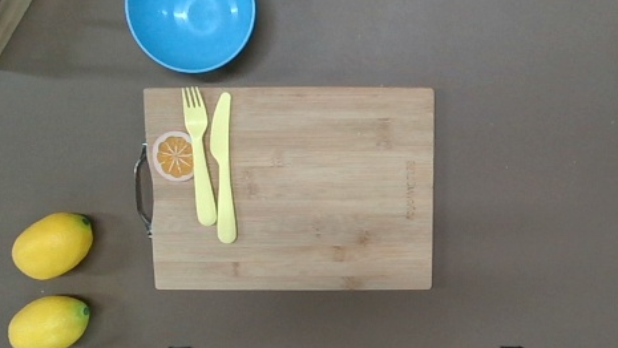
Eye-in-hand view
1. Before I do anything, I need to know how wide the orange located at (173, 150) is. In mm, please.
Around 45mm, I'd say.
2. Depth estimate for the orange located at (173, 150), please. In mm, please.
582mm from the camera.
